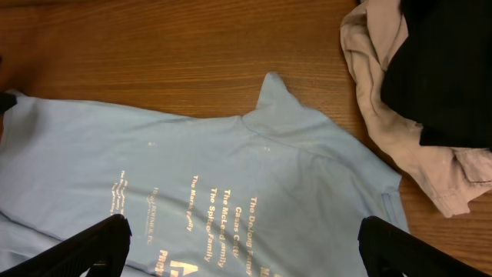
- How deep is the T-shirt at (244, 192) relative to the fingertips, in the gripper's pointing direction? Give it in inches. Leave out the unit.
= 9
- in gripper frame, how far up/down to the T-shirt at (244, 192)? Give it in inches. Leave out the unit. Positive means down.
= +6
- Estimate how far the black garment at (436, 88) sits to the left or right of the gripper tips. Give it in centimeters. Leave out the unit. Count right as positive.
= +17
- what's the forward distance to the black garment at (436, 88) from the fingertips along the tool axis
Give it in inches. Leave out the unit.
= 6
